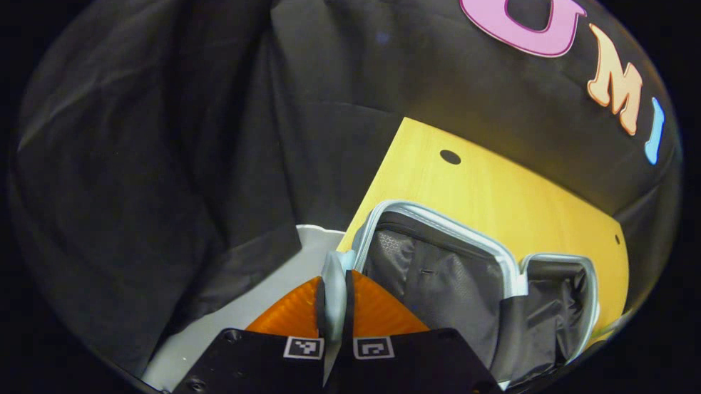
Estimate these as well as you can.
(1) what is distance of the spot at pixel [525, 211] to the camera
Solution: approx. 0.422 meters
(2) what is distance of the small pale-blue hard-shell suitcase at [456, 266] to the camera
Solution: approx. 0.264 meters
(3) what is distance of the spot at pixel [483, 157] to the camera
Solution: approx. 0.541 meters
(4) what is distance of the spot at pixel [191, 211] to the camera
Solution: approx. 0.470 meters
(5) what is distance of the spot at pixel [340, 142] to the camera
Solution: approx. 0.699 meters
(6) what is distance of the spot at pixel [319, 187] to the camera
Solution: approx. 0.852 meters
